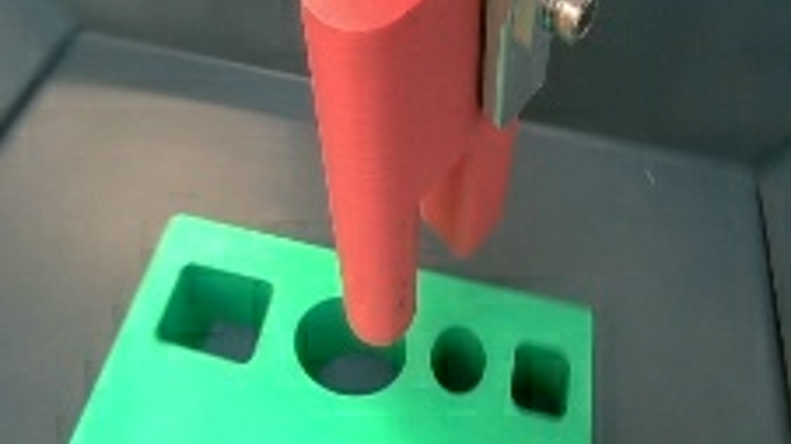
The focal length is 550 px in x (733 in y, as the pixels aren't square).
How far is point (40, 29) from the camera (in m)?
0.43
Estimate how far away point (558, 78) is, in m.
0.39
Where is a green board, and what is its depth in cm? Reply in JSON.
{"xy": [222, 417], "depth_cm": 25.1}
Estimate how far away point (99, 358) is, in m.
0.32
